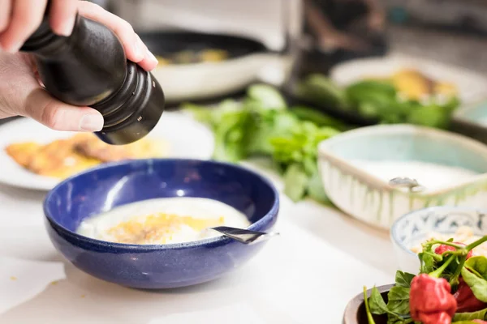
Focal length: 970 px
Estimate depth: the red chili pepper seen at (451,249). It's 0.651 m away.
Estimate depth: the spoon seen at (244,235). It's 0.696 m away.
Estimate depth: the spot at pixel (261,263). It's 0.778 m away.
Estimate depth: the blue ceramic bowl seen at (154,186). It's 0.834 m away.
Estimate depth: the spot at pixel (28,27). It's 0.585 m away.
